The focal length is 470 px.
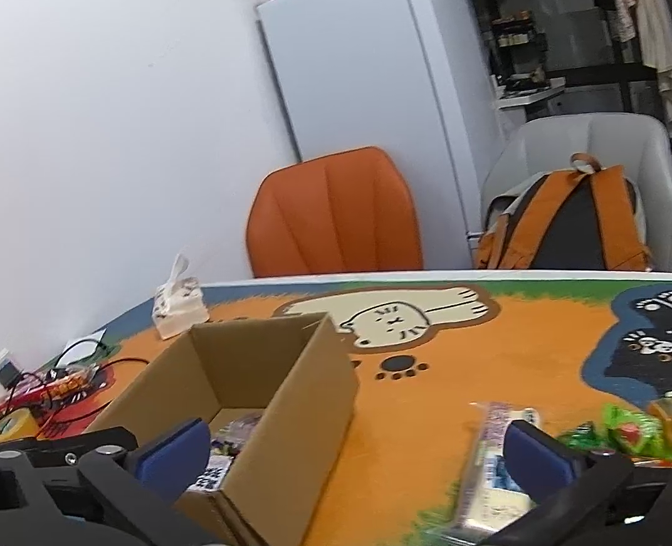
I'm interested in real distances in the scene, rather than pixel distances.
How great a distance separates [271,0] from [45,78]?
0.721 m

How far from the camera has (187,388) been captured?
424mm

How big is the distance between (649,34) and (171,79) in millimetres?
2237

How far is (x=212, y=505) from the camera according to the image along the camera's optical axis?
0.710ft

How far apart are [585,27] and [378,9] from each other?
238.4 centimetres

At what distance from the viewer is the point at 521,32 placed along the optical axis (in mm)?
2661

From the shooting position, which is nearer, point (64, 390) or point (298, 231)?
point (64, 390)

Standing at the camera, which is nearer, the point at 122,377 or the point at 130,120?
the point at 122,377

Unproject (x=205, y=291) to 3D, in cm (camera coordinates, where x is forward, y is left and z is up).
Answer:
(93.2, 26.4, -3.6)

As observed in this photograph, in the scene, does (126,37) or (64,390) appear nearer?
(64,390)

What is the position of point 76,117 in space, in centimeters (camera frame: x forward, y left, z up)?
(89.9, 57.9, 35.7)

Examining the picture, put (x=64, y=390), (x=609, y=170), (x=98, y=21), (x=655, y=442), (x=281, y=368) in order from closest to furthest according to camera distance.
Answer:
(x=655, y=442) → (x=281, y=368) → (x=64, y=390) → (x=609, y=170) → (x=98, y=21)

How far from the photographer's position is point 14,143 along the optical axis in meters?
0.781

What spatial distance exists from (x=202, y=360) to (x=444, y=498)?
26.9 centimetres

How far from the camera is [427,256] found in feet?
4.421

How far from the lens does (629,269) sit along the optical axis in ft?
2.238

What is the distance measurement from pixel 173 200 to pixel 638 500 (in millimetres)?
1167

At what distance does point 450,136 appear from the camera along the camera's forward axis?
118.0 cm

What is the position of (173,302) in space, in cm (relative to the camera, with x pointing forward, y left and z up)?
(73.0, 26.3, -4.5)

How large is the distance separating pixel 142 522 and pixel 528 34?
10.852ft

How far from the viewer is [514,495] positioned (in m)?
0.247

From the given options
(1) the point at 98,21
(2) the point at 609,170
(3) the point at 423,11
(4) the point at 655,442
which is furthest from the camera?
(3) the point at 423,11

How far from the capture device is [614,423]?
0.263 metres
